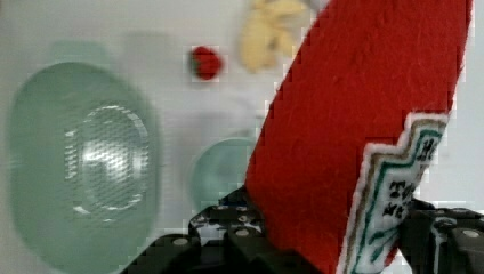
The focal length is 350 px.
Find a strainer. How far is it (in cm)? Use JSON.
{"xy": [80, 166], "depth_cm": 45.8}
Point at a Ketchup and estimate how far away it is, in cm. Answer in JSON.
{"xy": [365, 114], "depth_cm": 11.7}
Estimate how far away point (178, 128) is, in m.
0.461
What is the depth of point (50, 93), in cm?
46.4
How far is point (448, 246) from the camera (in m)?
0.110
